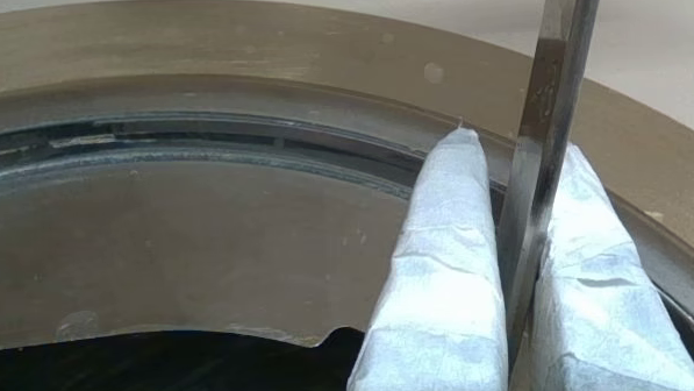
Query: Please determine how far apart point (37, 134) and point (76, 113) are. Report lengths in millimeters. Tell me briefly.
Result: Around 8 mm.
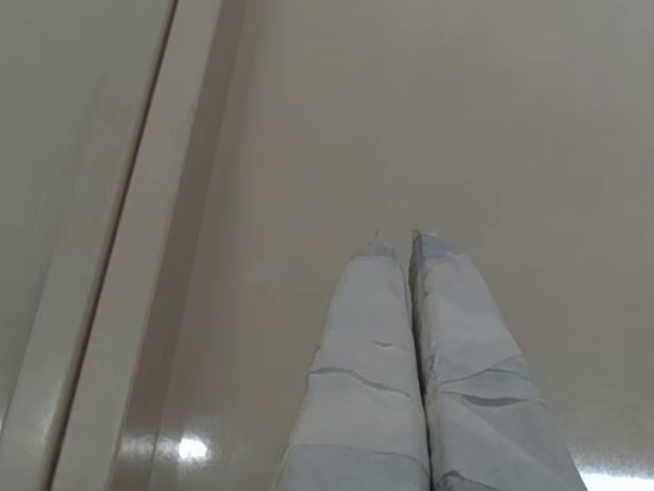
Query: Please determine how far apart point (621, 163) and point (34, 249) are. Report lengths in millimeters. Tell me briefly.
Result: Around 190 mm.
